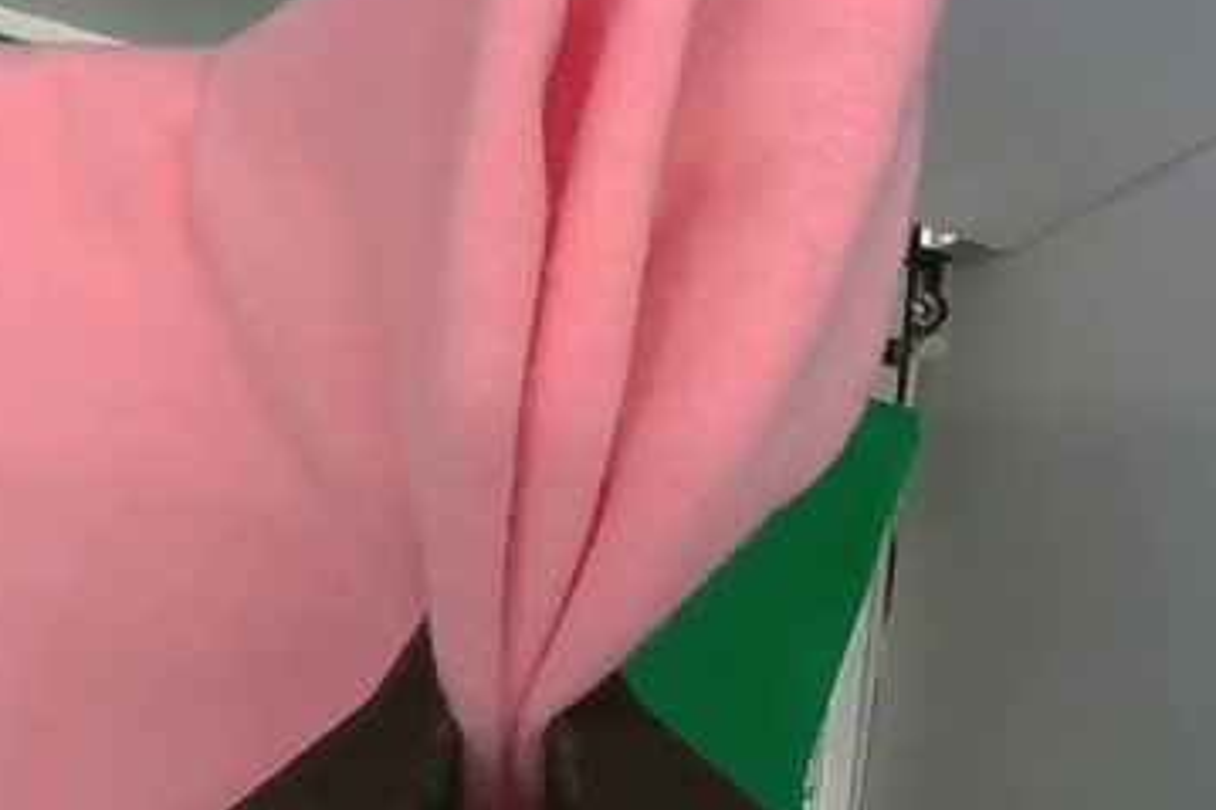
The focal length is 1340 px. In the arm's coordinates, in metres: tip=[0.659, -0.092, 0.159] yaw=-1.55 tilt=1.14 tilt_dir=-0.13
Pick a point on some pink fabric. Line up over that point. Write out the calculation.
Pink fabric: pixel (11, 432)
Spot straight below the gripper: (507, 620)
Offset right in the picture: about -0.060 m
Offset up in the picture: about 0.037 m
Picture right, in the arm's axes = (cos(yaw), sin(yaw)) = (cos(-1.55), sin(-1.55)) = (0.021, -1.000)
Picture up, in the arm's axes = (-sin(yaw), cos(yaw)) = (1.000, 0.021)
Move = offset right * picture right + offset up * picture up = -0.060 * (0.021, -1.000) + 0.037 * (1.000, 0.021) = (0.036, 0.061) m
New position = tip + move = (0.659, -0.092) + (0.036, 0.061) = (0.695, -0.031) m
Distance to move = sqrt(0.036^2 + 0.061^2) = 0.071 m
Lined up before moving (within 0.02 m)? 0.071 >= 0.02, so no
